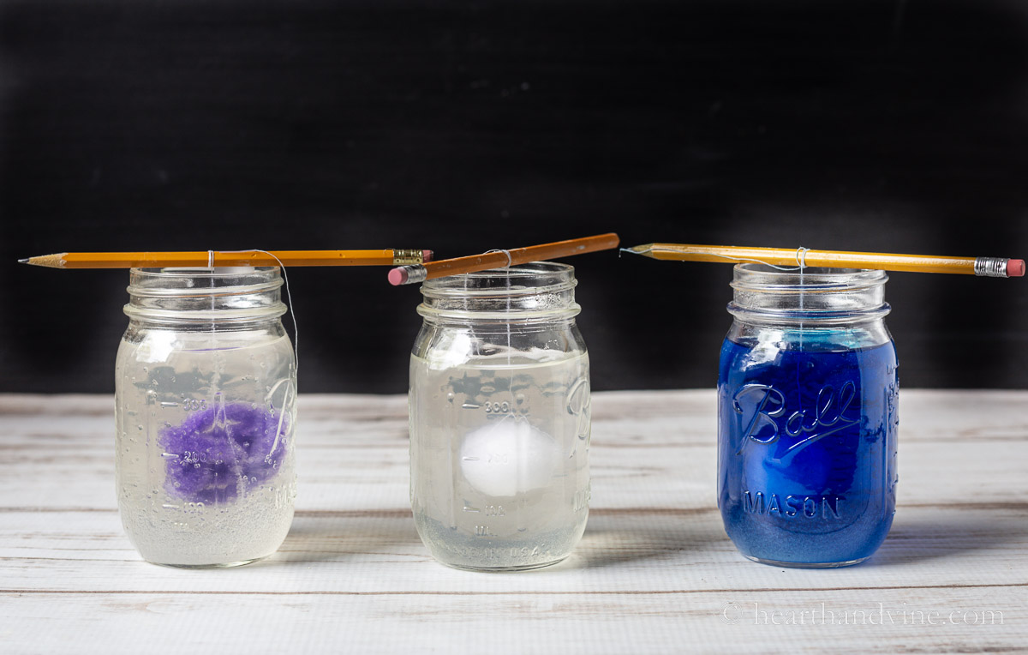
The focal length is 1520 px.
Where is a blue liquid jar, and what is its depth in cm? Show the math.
Position in the image: (806, 416)
Edge pixels: (806, 566), (808, 267)
Size in the image = √((808 - 806)² + (566 - 267)²) = 299 px
True size ≈ 12.6 cm
Distance = focal length × true size / size in the image = 1520 × 12.6 / 299 = 64.1 cm
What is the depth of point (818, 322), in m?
0.65
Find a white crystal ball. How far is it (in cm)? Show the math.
Position in the image: (508, 458)
Edge pixels: (461, 459), (559, 455)
Size in the image = √((559 - 461)² + (459 - 455)²) = 98 px
True size ≈ 4.2 cm
Distance = focal length × true size / size in the image = 1520 × 4.2 / 98 = 65.1 cm
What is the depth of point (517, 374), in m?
0.65
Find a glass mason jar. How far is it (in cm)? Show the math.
Position in the image: (502, 419)
Edge pixels: (499, 567), (502, 268)
Size in the image = √((502 - 499)² + (567 - 268)²) = 299 px
True size ≈ 12.8 cm
Distance = focal length × true size / size in the image = 1520 × 12.8 / 299 = 65.1 cm
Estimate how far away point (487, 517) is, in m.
0.65
